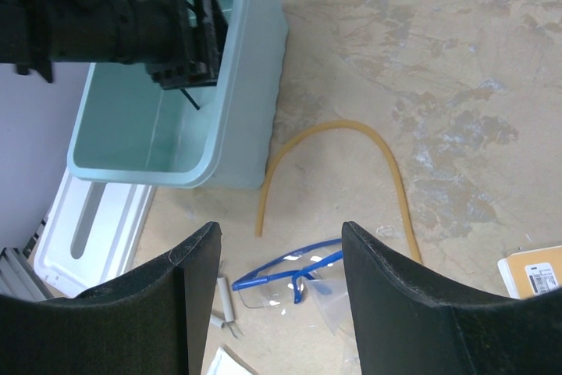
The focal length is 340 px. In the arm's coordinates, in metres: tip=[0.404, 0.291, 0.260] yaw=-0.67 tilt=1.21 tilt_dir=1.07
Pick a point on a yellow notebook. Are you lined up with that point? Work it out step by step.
Yellow notebook: at (547, 269)
Spot straight below the gripper: (377, 263)
Error right in the image ≈ 0.147 m
Error up in the image ≈ -0.011 m
Image right, in the arm's axes = (cos(yaw), sin(yaw)) = (cos(-0.67), sin(-0.67)) = (0.784, -0.621)
Image up, in the arm's axes = (-sin(yaw), cos(yaw)) = (0.621, 0.784)
Move = error right · image right + error up · image up = 0.147 · (0.784, -0.621) + (-0.011) · (0.621, 0.784) = (0.108, -0.100) m
New position = tip + move = (0.404, 0.291) + (0.108, -0.100) = (0.512, 0.191) m
Length of the move = √(0.108² + (-0.100)²) = 0.147 m
Lined up (within 0.02 m)? 0.147 ≥ 0.02, so no
